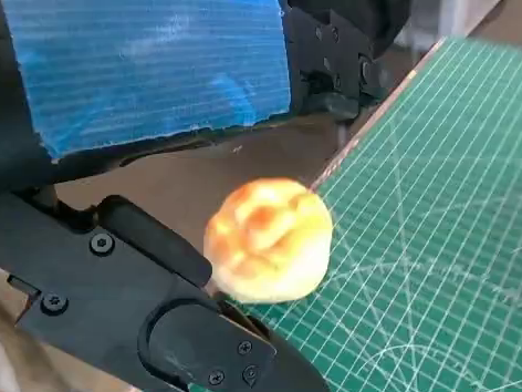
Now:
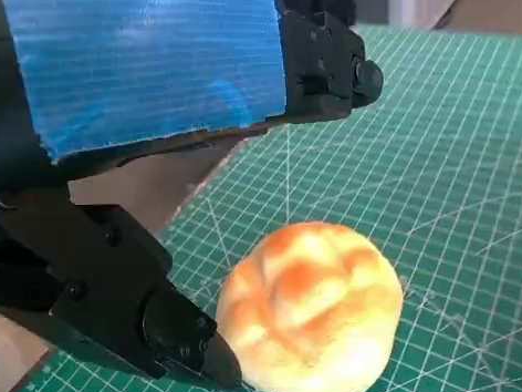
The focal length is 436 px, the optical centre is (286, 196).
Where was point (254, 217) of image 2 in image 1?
[369, 220]
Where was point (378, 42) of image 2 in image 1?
[473, 58]
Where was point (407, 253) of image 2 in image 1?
[512, 270]
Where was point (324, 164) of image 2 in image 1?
[430, 177]
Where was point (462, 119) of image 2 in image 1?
out of view
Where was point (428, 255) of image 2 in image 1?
out of view
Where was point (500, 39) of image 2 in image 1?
out of view
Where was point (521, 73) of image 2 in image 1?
out of view
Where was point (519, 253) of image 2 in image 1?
out of view
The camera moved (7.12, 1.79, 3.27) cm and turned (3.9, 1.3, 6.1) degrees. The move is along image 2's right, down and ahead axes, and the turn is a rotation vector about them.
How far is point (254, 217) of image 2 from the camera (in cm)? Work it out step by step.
Match in image 1: (369, 220)
Lens distortion: small
Corrected for the turn = (369, 220) rotated by (-3.9, -1.3, -6.1) degrees = (363, 241)
Parallax in x = 363 - 254 = 109 px
Pixels from centre = 363 - 286 = 77 px
Depth = (focal length * move right - pixels from centre * move ahead) / parallax = (436 * 7.12 - 77 * 3.27) / 109 = (3104.32 - 251.79) / 109 = 2852.53 / 109 = 26.2 cm
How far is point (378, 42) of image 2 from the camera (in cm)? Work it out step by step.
Match in image 1: (473, 58)
Lens distortion: small
Corrected for the turn = (473, 58) rotated by (-3.9, -1.3, -6.1) degrees = (444, 73)
Parallax in x = 444 - 378 = 66 px
Pixels from centre = 444 - 286 = 158 px
Depth = (focal length * move right - pixels from centre * move ahead) / parallax = (436 * 7.12 - 158 * 3.27) / 66 = (3104.32 - 516.66) / 66 = 2587.66 / 66 = 39.2 cm
